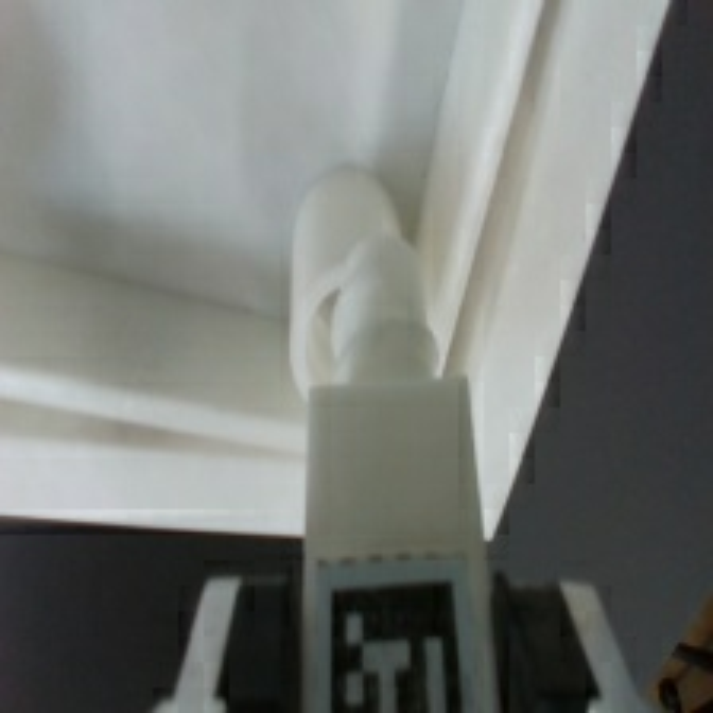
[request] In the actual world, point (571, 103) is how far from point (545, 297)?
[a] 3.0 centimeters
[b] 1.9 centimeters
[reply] a
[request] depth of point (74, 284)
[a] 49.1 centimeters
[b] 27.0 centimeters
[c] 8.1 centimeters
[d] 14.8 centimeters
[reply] d
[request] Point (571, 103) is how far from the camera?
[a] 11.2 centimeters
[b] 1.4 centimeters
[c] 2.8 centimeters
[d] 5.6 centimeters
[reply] a
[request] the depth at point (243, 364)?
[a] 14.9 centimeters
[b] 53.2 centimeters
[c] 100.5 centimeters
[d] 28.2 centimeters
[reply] a
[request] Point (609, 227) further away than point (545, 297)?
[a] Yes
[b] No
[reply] a
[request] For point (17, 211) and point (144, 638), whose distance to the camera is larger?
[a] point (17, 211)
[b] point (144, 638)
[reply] b
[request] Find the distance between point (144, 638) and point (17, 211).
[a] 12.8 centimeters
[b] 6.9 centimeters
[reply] a
